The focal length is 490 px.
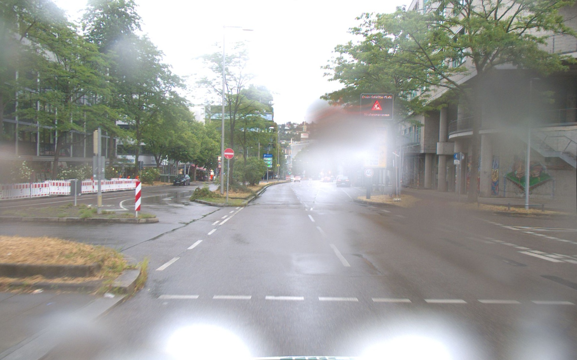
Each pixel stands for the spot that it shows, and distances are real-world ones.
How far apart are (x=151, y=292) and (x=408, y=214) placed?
642 inches

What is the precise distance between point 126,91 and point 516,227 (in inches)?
1740

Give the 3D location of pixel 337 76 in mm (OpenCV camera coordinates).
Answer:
(3280, -7076, 35740)

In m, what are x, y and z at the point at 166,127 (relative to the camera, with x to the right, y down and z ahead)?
(-15.82, -5.93, 60.35)

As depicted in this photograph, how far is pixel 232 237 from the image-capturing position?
13108mm

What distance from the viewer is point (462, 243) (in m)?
12.3

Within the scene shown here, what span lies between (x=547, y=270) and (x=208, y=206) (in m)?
19.2

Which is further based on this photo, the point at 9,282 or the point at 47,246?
the point at 47,246

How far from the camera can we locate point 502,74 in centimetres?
3482

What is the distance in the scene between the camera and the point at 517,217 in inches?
803

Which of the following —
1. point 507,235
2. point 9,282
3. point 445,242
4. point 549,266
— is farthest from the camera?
point 507,235

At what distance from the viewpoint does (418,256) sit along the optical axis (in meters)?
9.90

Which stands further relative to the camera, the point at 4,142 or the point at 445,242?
the point at 4,142

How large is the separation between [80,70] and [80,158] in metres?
19.1

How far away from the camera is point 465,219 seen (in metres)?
19.5

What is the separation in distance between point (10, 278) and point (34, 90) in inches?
1546

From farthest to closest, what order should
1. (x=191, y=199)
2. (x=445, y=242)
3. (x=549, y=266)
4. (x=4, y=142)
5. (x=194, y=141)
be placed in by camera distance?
(x=194, y=141)
(x=4, y=142)
(x=191, y=199)
(x=445, y=242)
(x=549, y=266)

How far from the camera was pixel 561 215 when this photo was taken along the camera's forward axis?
2137 centimetres

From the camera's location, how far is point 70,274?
6573 millimetres

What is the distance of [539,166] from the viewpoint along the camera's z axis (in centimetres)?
3297

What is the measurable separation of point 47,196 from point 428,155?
39999 mm

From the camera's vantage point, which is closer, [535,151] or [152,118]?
[535,151]

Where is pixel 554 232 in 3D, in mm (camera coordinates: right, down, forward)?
(8095, 1628, 15061)
